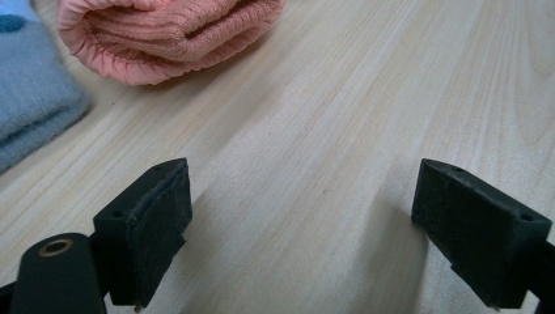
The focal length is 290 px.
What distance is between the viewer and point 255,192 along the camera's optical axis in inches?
4.27

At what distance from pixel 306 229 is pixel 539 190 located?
92 mm

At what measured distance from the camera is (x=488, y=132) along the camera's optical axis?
0.399 feet

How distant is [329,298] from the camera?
92mm

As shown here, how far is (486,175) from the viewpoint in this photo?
11.2 cm

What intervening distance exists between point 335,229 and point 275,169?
0.106 feet

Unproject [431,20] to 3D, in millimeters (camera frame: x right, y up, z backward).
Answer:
(85, 76, -156)

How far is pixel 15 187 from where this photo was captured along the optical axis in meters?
0.108

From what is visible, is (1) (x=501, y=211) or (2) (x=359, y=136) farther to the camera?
(2) (x=359, y=136)

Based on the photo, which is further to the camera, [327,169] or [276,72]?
[276,72]

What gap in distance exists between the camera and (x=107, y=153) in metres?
0.116

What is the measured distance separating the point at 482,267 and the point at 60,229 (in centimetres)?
13.1

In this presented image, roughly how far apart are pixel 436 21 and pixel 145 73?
6.01 inches

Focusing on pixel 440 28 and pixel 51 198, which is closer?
pixel 51 198

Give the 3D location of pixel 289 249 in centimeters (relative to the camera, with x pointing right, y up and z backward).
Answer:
(0.4, -3.2, -9.9)

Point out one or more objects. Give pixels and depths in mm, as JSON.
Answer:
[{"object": "pink cuff", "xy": [162, 39], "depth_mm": 92}, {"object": "blue glove", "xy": [32, 98], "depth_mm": 108}]

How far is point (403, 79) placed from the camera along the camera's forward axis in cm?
13.5

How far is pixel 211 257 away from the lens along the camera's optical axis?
0.097 m
